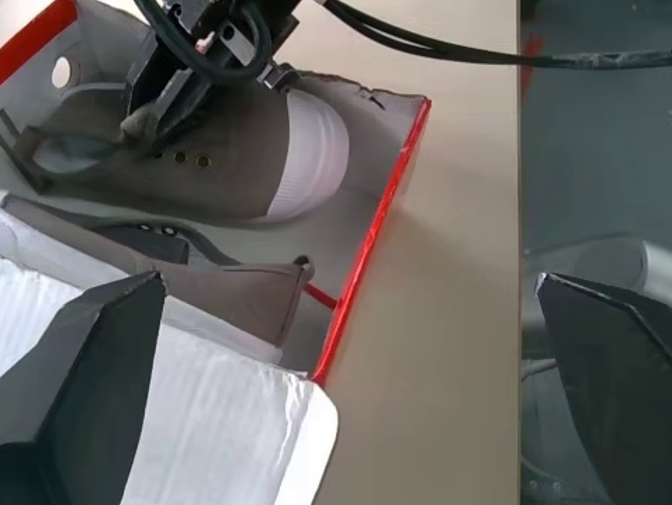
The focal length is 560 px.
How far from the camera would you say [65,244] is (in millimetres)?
224

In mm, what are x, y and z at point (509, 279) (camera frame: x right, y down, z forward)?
(92, 14, 299)

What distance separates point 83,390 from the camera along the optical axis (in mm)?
68

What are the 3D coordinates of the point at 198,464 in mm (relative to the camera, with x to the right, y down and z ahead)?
(-46, 71, 181)

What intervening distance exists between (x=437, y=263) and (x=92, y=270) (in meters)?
0.175

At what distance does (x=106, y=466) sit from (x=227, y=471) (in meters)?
0.112

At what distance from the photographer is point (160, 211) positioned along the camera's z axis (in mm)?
294

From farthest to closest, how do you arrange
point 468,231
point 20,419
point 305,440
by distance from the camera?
point 468,231, point 305,440, point 20,419

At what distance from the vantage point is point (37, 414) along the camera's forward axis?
0.061m

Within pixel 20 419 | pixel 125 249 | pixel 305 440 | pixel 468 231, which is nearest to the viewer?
pixel 20 419

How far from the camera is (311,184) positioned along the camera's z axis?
27.3 centimetres

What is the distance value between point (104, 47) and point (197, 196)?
0.101 metres

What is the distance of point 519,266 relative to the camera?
30.3cm

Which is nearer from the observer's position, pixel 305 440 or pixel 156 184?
pixel 305 440

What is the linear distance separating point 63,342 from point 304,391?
11.0cm

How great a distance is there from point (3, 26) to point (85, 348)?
39.7cm

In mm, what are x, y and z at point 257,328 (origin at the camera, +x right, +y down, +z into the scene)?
(-33, 32, 234)

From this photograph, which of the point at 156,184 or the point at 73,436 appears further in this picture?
the point at 156,184

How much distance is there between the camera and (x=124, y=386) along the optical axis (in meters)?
0.082

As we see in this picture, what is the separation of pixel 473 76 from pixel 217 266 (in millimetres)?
217

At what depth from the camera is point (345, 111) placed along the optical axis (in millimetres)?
270

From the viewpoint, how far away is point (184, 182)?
10.91 inches

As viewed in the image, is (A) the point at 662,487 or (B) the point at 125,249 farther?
(B) the point at 125,249
